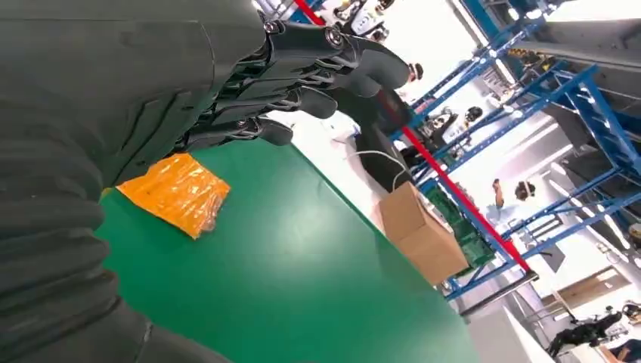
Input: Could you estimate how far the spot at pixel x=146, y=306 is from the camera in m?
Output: 0.269 m
